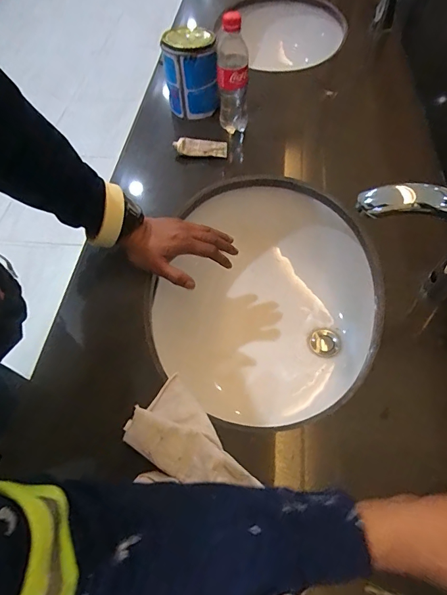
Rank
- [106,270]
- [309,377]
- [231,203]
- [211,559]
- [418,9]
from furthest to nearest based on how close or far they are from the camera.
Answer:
[418,9]
[231,203]
[309,377]
[106,270]
[211,559]

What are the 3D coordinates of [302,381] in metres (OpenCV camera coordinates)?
(0.136, 0.146, 0.674)

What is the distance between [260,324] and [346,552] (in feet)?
1.557

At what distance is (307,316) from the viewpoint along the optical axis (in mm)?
745

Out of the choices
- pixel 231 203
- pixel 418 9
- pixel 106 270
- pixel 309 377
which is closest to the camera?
pixel 106 270

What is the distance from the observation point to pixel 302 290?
747 millimetres

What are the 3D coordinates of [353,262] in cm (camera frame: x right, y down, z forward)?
(24.1, -6.5, 72.6)

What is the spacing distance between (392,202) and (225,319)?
0.378 meters

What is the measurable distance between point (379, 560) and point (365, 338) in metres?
0.506

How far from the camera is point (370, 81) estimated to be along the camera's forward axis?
111.2 cm

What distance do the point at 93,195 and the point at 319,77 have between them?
96.0 cm

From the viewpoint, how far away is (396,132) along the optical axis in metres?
1.163

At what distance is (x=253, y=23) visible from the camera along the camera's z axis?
1260mm

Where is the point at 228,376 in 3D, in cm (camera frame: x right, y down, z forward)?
(0.8, 13.2, 65.2)

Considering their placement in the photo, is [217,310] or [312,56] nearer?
[217,310]

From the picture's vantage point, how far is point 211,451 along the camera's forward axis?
1.361ft

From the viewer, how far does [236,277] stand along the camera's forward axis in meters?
0.771

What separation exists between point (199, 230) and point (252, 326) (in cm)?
21.6

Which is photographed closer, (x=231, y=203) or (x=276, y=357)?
(x=276, y=357)

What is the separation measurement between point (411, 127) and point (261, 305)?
2.631ft

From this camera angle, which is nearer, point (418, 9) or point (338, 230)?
point (338, 230)

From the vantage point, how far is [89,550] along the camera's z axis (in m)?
0.271

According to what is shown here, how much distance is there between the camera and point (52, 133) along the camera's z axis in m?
0.461
